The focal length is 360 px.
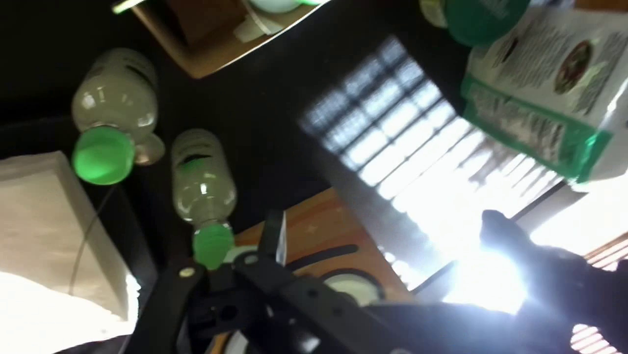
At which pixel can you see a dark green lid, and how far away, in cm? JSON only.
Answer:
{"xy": [484, 19], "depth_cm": 32.5}

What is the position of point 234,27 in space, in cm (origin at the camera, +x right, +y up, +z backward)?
(-6.4, 11.7, -27.8)

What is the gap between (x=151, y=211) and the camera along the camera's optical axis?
1.248 ft

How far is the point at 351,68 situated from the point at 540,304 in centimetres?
32.6

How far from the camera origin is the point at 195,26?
30.2 centimetres

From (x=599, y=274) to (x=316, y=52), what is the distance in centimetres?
30.2

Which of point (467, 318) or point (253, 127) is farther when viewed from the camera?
point (253, 127)

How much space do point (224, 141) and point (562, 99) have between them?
0.313 meters

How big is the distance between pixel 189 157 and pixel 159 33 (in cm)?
9.7

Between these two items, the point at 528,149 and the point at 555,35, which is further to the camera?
the point at 528,149

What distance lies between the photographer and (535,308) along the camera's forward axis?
0.287ft

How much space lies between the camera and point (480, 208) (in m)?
0.586

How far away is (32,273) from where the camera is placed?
283 millimetres

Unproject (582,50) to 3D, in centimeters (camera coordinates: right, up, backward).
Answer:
(21.9, 10.6, -29.7)

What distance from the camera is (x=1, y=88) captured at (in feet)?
0.925

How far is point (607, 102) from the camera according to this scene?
0.278 m

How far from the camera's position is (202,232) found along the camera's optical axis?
0.783 ft

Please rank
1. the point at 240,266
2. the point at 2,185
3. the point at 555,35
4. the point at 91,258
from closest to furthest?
1. the point at 240,266
2. the point at 2,185
3. the point at 91,258
4. the point at 555,35
